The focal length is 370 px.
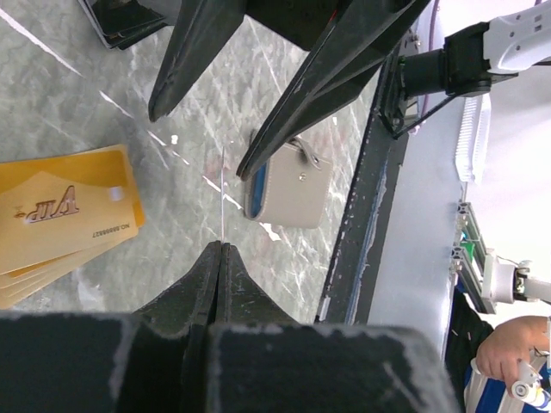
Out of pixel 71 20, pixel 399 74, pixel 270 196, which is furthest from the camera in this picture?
pixel 399 74

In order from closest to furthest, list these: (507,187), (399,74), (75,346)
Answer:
1. (75,346)
2. (399,74)
3. (507,187)

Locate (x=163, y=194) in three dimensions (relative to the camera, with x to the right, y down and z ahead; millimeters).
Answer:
(-80, -9, 258)

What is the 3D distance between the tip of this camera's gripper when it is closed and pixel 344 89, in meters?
0.094

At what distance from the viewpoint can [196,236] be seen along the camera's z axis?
11.14 inches

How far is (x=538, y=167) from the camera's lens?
1448mm

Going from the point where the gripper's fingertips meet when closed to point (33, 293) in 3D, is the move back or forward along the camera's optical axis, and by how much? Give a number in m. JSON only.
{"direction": "forward", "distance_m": 0.040}

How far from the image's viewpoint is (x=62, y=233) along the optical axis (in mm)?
195

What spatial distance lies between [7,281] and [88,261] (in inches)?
1.79

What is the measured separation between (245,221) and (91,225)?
145 millimetres

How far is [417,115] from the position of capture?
0.620 m

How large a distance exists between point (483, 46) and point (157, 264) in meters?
0.496

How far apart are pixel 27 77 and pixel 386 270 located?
52.4 centimetres

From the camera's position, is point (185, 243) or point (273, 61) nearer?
point (185, 243)

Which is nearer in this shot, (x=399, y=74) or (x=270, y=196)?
(x=270, y=196)

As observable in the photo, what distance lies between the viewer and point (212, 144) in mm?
296

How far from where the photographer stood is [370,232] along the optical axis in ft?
1.734

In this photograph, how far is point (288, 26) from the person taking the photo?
7.07 inches

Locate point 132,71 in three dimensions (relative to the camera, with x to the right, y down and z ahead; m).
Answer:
(-0.095, -0.089, 0.238)

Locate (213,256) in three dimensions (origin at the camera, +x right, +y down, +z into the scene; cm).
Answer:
(-2.1, 1.7, 12.1)

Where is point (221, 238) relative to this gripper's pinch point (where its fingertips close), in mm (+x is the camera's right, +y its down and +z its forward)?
(-24, 8, 156)

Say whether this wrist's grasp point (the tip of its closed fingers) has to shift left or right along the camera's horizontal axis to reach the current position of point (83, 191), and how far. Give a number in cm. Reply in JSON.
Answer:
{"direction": "left", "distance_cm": 9.0}

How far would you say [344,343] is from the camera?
0.108 ft

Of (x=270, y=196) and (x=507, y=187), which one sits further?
(x=507, y=187)

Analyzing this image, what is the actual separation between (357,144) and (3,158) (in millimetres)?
414

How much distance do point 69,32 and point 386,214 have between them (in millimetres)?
477

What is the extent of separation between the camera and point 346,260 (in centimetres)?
48.1
